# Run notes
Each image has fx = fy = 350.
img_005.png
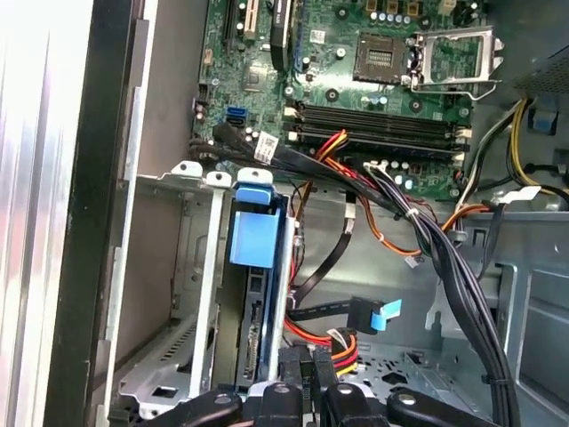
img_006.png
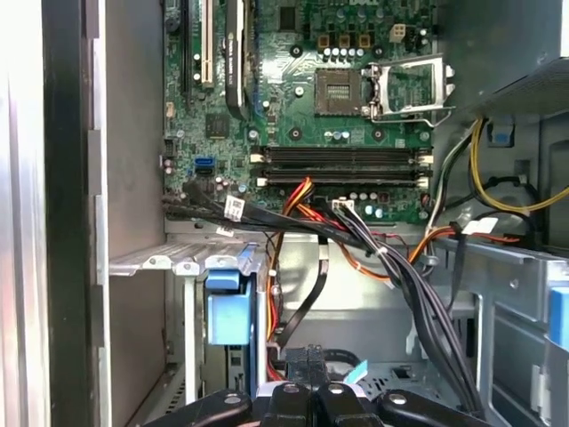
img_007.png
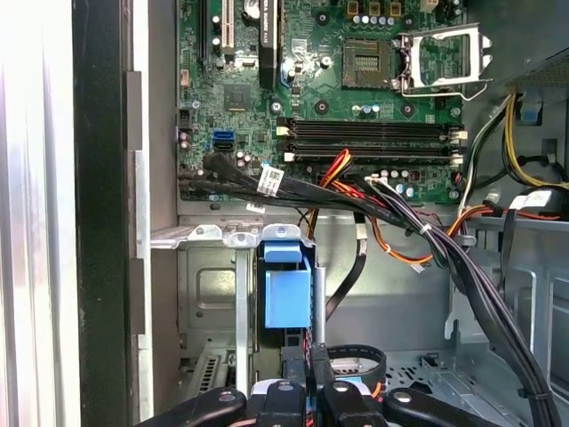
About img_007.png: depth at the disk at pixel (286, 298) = 16.1 cm
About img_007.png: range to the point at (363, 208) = 24.1 cm
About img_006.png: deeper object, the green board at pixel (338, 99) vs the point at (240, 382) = The green board at pixel (338, 99)
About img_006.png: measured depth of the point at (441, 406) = 10.0 cm
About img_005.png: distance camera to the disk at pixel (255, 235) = 17.5 cm
